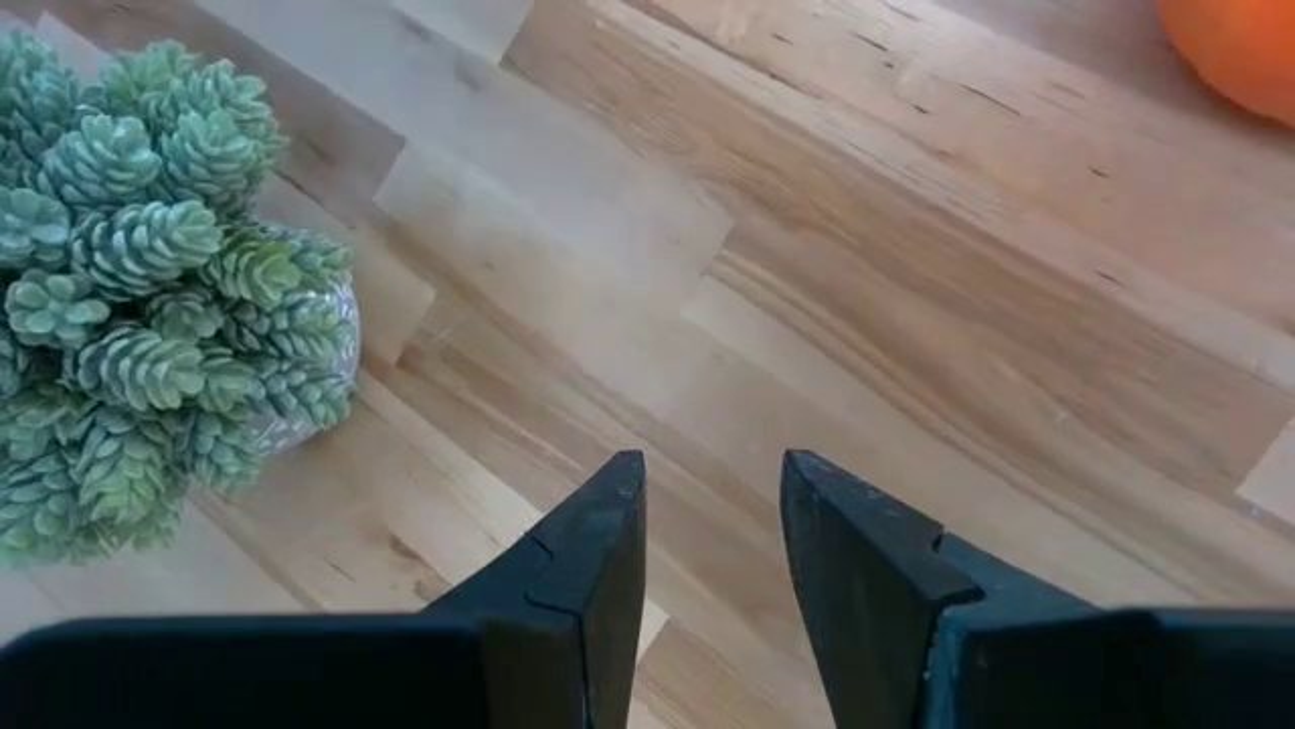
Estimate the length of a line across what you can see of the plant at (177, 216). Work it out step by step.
True size ≈ 14.4 cm
Opposite edges: (177, 45), (177, 527)
Apparent size = 527 - 45 = 482 px
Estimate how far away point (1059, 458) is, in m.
0.199
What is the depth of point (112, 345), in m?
0.158
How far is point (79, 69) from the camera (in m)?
0.320
